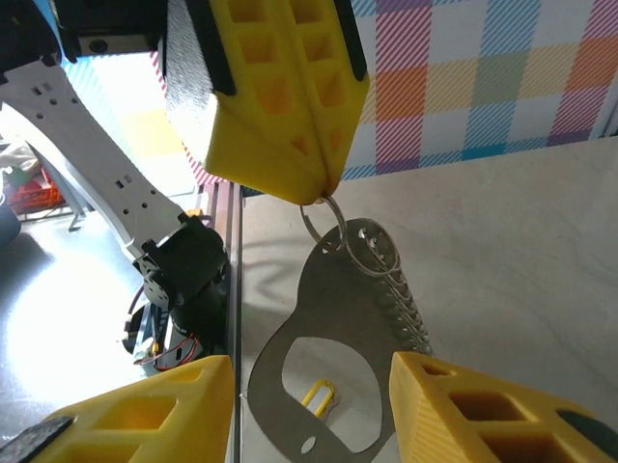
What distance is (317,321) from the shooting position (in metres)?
0.137

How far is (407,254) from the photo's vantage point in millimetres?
535

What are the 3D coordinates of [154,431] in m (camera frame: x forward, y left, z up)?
(0.061, 0.024, -0.032)

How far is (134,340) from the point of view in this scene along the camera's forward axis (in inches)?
18.97

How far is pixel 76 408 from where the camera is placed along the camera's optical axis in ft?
0.222

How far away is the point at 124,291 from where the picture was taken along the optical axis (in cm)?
55.0

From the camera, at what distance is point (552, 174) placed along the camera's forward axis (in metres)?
0.631

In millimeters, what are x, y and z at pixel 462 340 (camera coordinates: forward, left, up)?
(424, -177, -122)

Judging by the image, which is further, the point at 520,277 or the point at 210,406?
the point at 520,277

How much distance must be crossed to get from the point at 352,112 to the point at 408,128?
63.3 centimetres

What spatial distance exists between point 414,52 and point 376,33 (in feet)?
0.246

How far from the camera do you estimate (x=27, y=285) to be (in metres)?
0.579

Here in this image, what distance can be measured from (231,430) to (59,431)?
364mm

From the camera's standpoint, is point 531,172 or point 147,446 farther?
point 531,172

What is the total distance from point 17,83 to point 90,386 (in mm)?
330

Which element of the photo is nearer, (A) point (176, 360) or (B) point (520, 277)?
(A) point (176, 360)

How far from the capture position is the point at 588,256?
492 mm

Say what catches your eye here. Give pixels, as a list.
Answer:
- keyring [326,214]
- flat grey metal plate [333,289]
